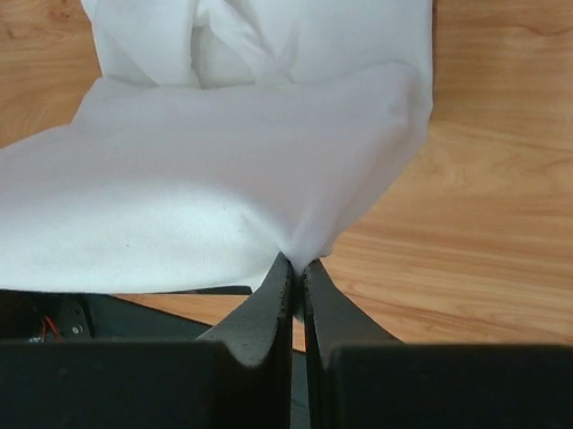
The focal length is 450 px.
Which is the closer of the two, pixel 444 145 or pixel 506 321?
pixel 444 145

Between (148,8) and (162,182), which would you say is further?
(148,8)

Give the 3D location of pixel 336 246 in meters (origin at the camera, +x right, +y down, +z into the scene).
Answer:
(0.036, 0.022, 0.318)

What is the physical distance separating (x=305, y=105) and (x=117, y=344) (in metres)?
0.230

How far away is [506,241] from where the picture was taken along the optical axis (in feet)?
0.857

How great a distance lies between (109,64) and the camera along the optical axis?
0.322 metres

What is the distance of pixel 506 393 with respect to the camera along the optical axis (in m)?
0.030

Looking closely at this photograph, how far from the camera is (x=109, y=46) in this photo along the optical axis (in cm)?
31.4

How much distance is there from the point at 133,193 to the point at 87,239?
25 millimetres

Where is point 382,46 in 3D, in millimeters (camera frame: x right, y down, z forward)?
(53, -93, 242)

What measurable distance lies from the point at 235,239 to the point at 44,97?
1.084 ft

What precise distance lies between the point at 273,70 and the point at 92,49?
0.542 feet

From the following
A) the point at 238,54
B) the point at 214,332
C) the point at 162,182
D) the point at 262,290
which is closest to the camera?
the point at 214,332

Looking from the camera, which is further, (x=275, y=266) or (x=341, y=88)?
(x=341, y=88)

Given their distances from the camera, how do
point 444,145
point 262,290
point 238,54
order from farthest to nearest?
1. point 238,54
2. point 444,145
3. point 262,290

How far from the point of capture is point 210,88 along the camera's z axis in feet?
0.983

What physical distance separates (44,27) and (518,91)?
1.166 ft

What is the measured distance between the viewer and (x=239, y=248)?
0.152m

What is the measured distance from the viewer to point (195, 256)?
159mm

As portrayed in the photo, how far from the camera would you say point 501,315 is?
0.924ft

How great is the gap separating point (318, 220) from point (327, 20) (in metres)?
0.157

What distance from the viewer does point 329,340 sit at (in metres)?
0.077

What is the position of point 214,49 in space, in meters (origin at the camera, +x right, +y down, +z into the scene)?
(-0.046, -0.106, 0.285)
